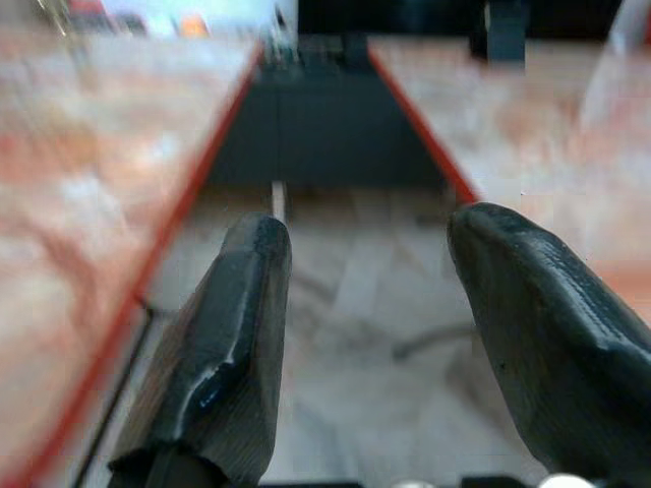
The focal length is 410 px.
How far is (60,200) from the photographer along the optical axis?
0.877ft

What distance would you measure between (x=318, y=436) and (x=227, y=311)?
0.95 m

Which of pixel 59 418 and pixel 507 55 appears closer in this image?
pixel 59 418

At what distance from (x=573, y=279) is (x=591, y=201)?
0.900 feet

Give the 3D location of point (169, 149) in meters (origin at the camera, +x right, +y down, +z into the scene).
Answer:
(-0.132, -0.075, 0.344)

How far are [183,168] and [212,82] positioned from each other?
27.3 cm

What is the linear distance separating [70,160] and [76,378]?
221 millimetres

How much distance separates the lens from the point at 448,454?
34.31 inches

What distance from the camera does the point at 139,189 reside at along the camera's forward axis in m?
0.28

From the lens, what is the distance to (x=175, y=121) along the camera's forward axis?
1.331ft

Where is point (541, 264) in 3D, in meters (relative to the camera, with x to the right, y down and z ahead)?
(0.036, 0.004, 0.067)

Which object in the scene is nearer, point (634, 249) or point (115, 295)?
point (115, 295)

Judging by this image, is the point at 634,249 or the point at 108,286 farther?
the point at 634,249

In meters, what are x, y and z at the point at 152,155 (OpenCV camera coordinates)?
(-0.143, -0.069, 0.335)

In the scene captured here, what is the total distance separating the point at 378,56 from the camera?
74.0 cm

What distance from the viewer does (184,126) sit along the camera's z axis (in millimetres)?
393

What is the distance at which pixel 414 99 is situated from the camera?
0.50 metres

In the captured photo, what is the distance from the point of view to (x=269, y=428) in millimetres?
70

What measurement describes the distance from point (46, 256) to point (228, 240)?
0.19 metres

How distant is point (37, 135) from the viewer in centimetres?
35.9

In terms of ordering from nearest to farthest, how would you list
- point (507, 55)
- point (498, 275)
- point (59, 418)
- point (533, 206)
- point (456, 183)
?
point (498, 275) < point (59, 418) < point (533, 206) < point (456, 183) < point (507, 55)

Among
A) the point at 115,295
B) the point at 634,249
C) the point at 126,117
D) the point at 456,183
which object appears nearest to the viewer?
the point at 115,295

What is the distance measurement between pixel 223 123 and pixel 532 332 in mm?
408
